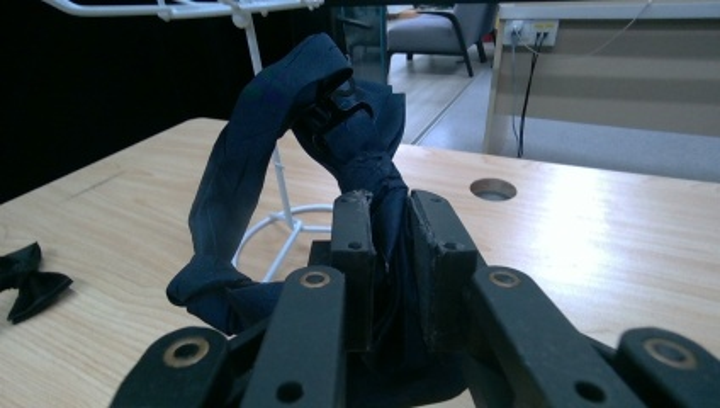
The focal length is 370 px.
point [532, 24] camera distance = 1.22 metres
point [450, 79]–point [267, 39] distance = 2.00 metres
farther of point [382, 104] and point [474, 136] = point [474, 136]
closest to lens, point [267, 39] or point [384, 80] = point [267, 39]
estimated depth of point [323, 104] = 0.12 metres
